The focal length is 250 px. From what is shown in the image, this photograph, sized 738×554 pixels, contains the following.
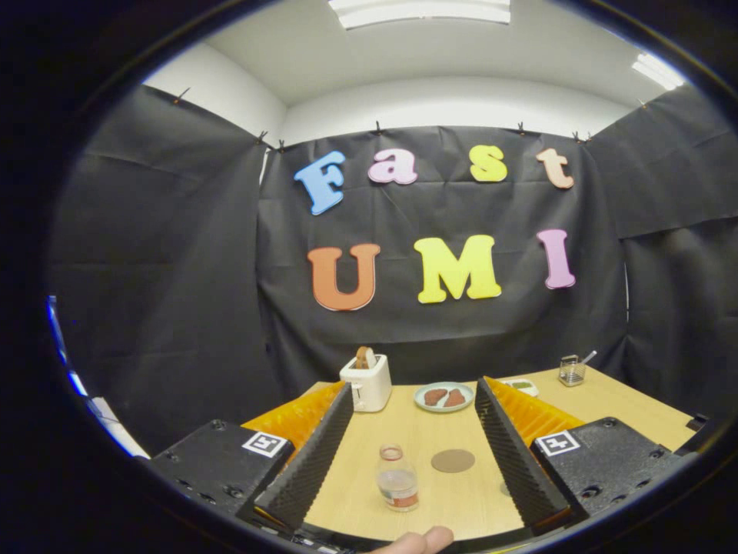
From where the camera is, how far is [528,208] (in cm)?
94.4

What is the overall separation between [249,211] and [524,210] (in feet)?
4.205

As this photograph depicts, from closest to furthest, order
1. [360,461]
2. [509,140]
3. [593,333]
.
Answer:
[360,461] → [593,333] → [509,140]

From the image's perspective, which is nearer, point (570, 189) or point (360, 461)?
point (360, 461)

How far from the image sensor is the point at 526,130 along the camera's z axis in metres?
1.013

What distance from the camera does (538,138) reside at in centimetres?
98.4

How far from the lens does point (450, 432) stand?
0.501 meters

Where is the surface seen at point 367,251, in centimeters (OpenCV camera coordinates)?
(-1.0, -12.4, 105.9)

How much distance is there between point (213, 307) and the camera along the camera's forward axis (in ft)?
2.849

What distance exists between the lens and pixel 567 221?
0.880 metres

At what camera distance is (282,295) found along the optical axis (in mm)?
1086

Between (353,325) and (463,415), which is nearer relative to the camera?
(463,415)

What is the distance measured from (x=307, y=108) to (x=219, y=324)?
1.639m

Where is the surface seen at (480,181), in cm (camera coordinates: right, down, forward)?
(49.6, -51.9, 101.6)

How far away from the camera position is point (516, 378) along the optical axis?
75.1cm

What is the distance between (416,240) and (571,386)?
0.891 meters

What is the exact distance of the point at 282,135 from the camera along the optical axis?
134.9cm

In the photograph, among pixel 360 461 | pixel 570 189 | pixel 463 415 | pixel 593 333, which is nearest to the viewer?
pixel 360 461

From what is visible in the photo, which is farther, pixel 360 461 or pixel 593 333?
pixel 593 333

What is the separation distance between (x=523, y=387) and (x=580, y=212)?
3.195ft

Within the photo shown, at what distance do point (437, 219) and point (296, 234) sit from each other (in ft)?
2.116

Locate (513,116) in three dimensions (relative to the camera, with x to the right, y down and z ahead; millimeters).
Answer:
(822, -1180, 1064)

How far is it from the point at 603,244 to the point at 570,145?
734mm
